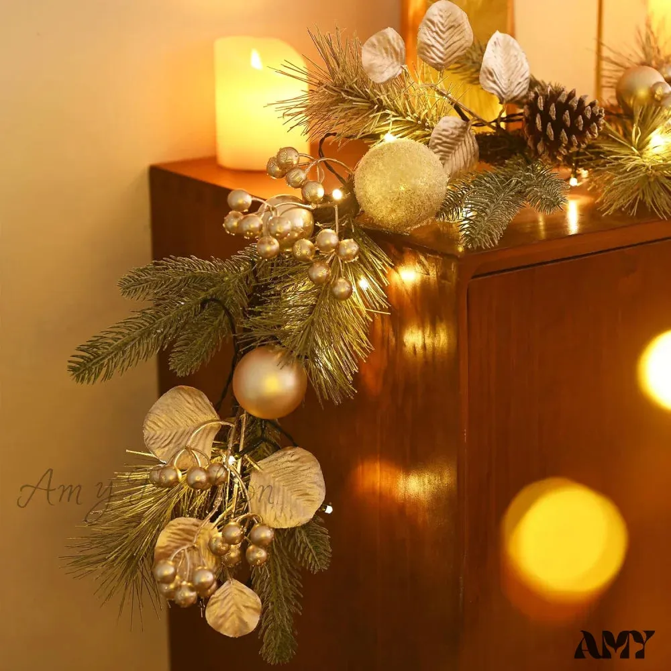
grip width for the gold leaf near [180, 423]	5.0 cm
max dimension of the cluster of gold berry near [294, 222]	10.0 cm
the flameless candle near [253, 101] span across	7.2 cm
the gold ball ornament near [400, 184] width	5.9 cm
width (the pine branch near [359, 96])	7.1 cm
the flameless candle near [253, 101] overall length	10.7 cm
